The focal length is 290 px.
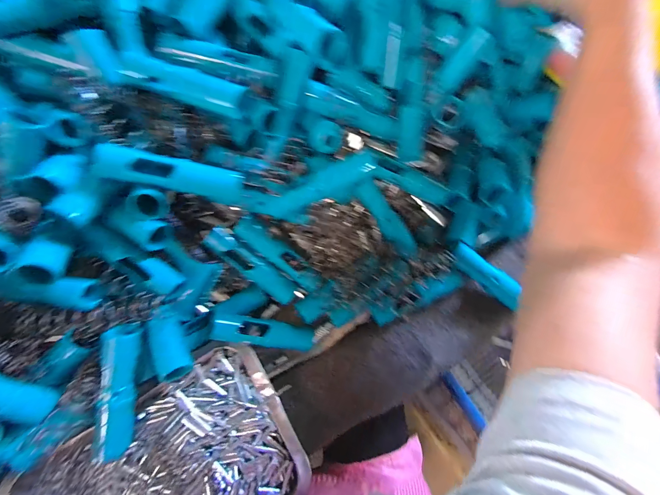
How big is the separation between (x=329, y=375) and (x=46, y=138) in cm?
37.3

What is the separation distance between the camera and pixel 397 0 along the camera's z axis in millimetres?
322

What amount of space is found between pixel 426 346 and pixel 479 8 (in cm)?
40.0

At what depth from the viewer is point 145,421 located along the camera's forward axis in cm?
29.9

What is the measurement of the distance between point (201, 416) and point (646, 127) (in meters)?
0.456

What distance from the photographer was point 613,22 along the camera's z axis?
21.8 centimetres

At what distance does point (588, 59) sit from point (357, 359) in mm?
356

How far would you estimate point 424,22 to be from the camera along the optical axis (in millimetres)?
345

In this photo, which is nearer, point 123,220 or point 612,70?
point 612,70

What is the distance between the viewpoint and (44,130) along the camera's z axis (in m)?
0.264

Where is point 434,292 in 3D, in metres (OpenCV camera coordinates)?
(0.129, 0.055, 0.359)

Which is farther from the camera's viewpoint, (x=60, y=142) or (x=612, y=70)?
(x=60, y=142)

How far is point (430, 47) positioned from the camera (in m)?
0.340

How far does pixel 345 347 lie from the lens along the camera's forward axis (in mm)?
361

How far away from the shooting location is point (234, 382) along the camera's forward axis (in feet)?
1.031

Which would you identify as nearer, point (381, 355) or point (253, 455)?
point (253, 455)

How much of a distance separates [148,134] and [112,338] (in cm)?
20.0

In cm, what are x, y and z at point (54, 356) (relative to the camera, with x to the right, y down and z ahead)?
(-25.7, 10.2, 27.0)

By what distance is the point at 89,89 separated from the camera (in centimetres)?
27.4

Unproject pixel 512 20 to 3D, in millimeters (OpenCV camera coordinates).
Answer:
(198, -246, 314)

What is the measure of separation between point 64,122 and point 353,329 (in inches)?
14.46
